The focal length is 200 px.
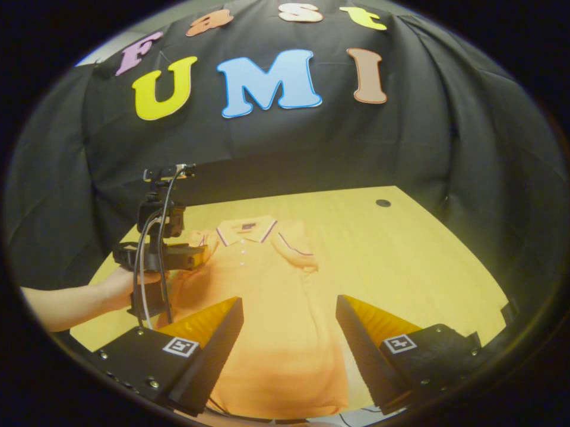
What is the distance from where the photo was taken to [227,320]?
0.340 feet

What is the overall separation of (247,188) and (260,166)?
0.11 m

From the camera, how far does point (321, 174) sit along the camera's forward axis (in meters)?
0.70

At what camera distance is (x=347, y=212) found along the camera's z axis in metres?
0.58

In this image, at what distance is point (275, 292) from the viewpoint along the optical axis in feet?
1.11

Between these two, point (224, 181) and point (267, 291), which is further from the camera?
point (224, 181)

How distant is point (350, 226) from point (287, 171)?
0.33 meters

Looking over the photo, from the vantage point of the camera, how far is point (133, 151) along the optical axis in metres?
0.60

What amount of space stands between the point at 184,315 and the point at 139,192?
708mm

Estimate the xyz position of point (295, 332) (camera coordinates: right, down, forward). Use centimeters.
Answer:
(1.6, 22.2, 25.6)

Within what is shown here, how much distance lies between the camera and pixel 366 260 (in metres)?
0.39

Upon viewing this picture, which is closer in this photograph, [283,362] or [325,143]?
[283,362]

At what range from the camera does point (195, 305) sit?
30.8 cm

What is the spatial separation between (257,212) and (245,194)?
136 mm

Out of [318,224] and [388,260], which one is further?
[318,224]

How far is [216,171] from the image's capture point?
2.216ft

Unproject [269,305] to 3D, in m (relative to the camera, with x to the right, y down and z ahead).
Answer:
(-0.030, 0.191, 0.312)

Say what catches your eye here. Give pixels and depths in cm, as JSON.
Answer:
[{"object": "shirt", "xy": [264, 296], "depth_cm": 33.0}]
